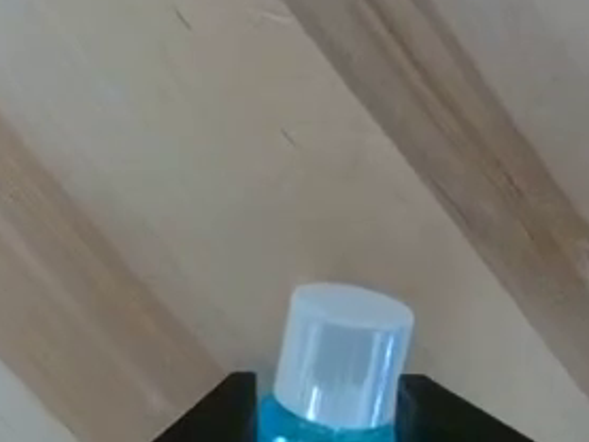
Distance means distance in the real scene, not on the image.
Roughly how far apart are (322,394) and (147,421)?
0.043 m

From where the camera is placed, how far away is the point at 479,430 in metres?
0.082

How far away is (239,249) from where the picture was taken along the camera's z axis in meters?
0.136

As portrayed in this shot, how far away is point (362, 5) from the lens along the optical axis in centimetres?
12.6

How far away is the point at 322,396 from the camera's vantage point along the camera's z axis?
0.409 ft

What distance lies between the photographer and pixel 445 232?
5.29 inches

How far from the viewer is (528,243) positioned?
134 mm

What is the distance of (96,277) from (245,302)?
3.0 centimetres

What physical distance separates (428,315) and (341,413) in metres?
0.027

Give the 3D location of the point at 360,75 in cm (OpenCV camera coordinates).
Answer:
(1.2, -2.6, 12.9)

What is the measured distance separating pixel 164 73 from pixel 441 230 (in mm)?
60

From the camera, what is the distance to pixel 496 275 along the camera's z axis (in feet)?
0.446

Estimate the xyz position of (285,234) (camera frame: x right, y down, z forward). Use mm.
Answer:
(-2, 3, 135)

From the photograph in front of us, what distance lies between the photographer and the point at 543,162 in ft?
0.431

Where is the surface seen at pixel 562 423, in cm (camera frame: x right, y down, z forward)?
(5.5, 4.2, 14.2)

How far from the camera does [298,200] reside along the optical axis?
134 mm

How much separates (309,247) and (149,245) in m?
0.031

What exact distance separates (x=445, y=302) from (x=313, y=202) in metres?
0.033
